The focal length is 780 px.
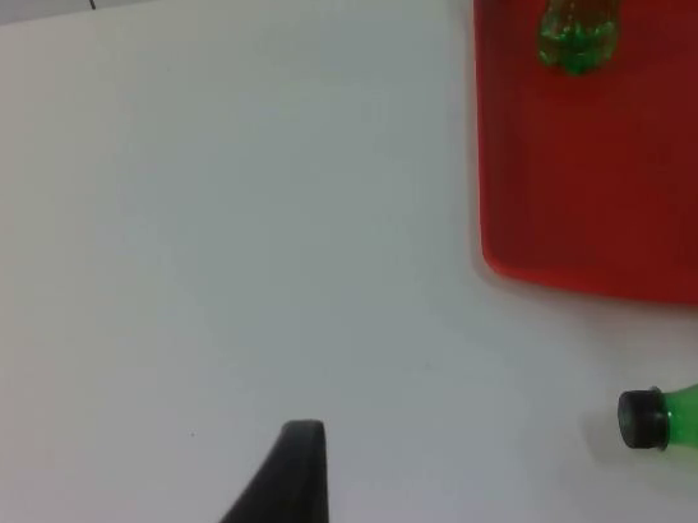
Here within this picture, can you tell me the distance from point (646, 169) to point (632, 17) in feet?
0.61

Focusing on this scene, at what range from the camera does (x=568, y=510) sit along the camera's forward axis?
0.40 metres

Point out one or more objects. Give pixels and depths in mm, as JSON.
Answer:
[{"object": "black cap", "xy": [643, 419], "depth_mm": 396}]

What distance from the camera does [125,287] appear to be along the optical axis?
0.51 m

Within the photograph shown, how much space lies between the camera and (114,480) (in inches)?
16.68

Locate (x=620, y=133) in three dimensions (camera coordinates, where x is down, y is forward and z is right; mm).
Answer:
(-94, 577, 199)

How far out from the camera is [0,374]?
18.47 inches

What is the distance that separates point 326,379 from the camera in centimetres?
45.7

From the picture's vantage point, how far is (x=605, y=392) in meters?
0.44

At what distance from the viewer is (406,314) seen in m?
0.48

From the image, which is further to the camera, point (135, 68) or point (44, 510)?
point (135, 68)

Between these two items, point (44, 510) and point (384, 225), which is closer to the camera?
point (44, 510)

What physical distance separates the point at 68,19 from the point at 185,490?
0.47 metres

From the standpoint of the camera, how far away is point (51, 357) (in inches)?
18.71

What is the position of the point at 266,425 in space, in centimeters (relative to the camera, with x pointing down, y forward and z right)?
(9.2, 44.0, -4.7)

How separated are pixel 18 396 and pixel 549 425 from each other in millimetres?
304

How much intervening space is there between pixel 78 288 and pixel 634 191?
377mm

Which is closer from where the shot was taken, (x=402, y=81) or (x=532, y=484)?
(x=532, y=484)
